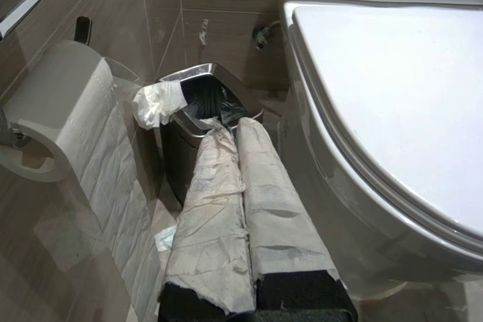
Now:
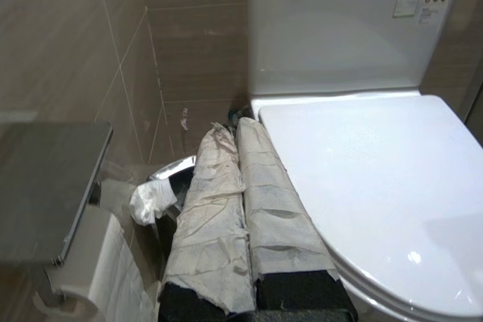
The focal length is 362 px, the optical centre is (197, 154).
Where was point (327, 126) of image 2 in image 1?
[375, 32]
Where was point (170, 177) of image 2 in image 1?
[182, 83]
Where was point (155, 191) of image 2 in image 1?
[163, 93]
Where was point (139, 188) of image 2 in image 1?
[145, 88]
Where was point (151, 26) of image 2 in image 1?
out of view
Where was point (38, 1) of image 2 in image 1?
out of view
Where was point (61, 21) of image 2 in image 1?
out of view
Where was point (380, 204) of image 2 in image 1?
[433, 118]
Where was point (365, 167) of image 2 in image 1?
[418, 79]
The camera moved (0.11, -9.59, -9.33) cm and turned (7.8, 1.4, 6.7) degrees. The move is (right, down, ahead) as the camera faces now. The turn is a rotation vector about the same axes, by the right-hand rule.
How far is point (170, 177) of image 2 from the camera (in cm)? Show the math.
Same point in image 1: (182, 83)
Lens distortion: small
With the camera's turn undone = (182, 83) rotated by (-7.8, -1.4, -6.7) degrees = (168, 136)
Shift in y = 136 - 177 = -41 px
Pixels from centre = 136 - 154 = -18 px
Depth = (focal length * move down - pixels from centre * move ahead) / shift = (362 * (-9.59) - (-18) * (-9.33)) / (-41) = (-3471.58 - 167.94) / (-41) = -3639.52 / (-41) = 88.8 cm
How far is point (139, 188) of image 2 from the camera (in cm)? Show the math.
Same point in image 1: (145, 88)
Lens distortion: small
With the camera's turn undone = (145, 88) rotated by (-7.8, -1.4, -6.7) degrees = (132, 145)
Shift in y = 145 - 188 = -43 px
Pixels from centre = 145 - 154 = -9 px
Depth = (focal length * move down - pixels from centre * move ahead) / shift = (362 * (-9.59) - (-9) * (-9.33)) / (-43) = (-3471.58 - 83.97) / (-43) = -3555.55 / (-43) = 82.7 cm
